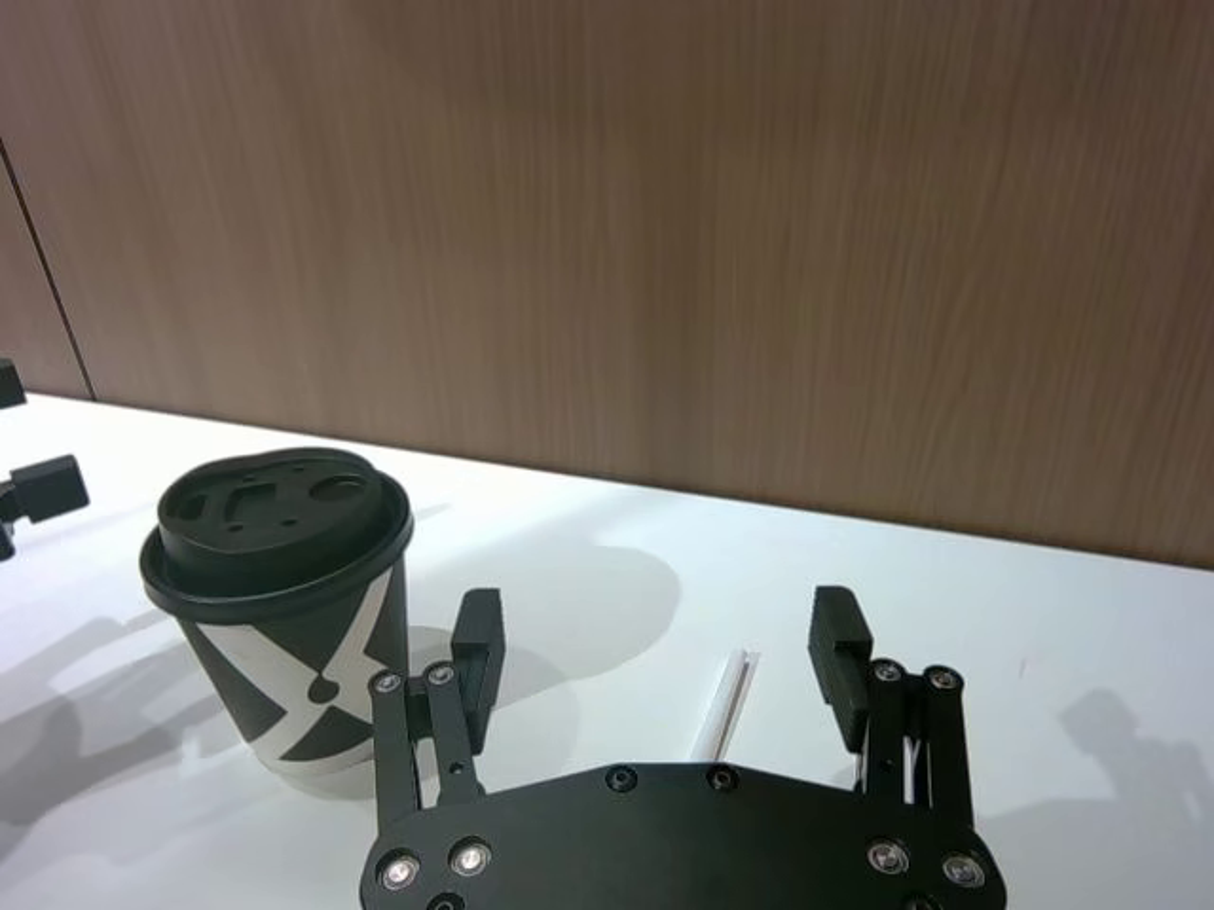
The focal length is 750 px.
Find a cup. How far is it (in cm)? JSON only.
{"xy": [285, 605], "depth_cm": 23.2}
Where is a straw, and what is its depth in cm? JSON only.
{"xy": [731, 692], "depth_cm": 31.6}
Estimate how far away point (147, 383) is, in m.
0.583
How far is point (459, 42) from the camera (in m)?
0.383
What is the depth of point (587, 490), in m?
0.471
